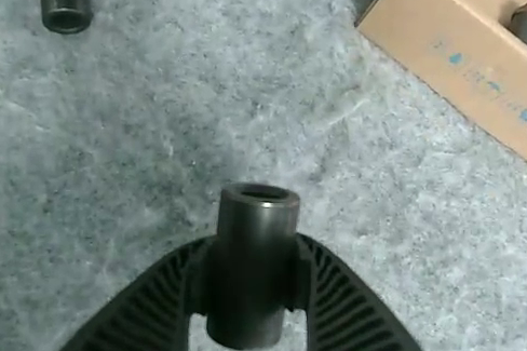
the black sleeve - width - 22 mm.
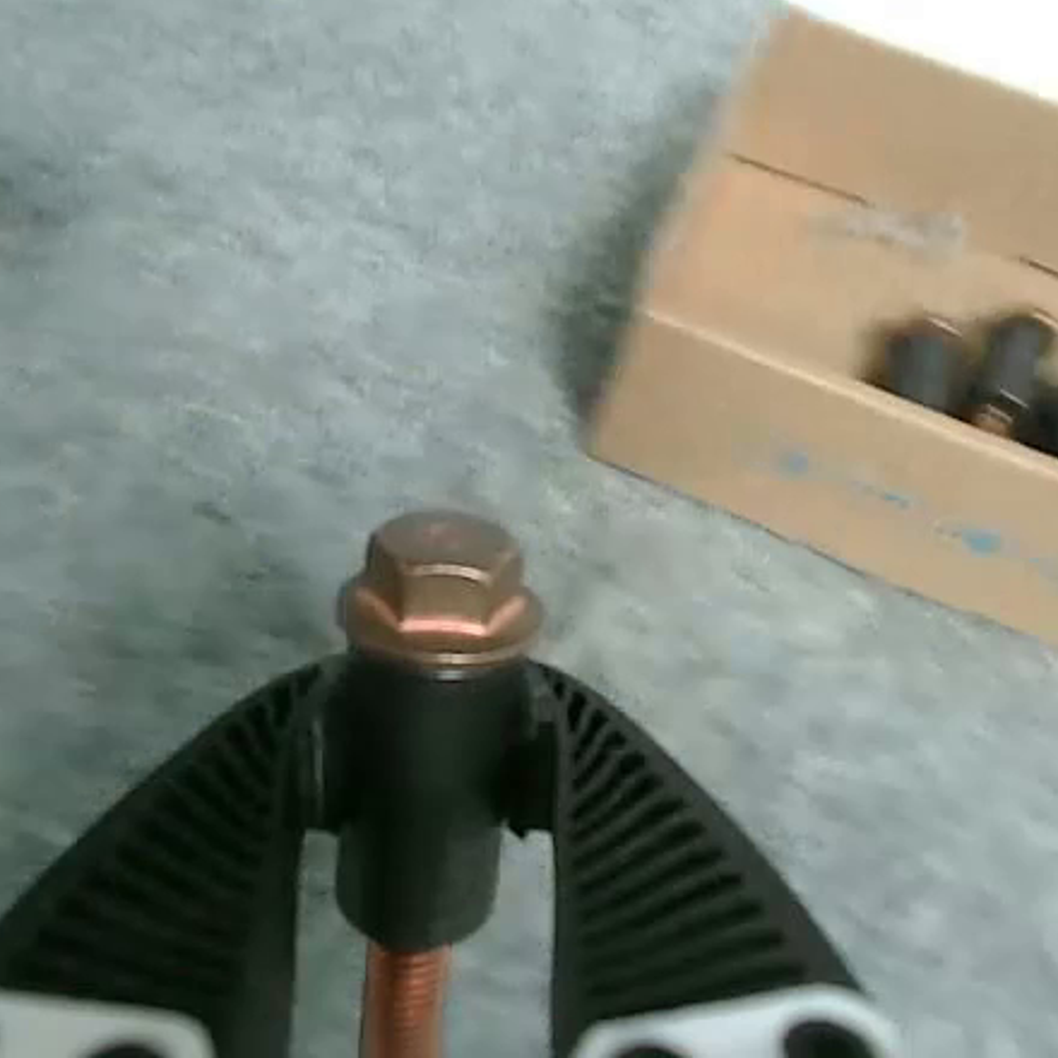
the copper bolt - width - 19 mm.
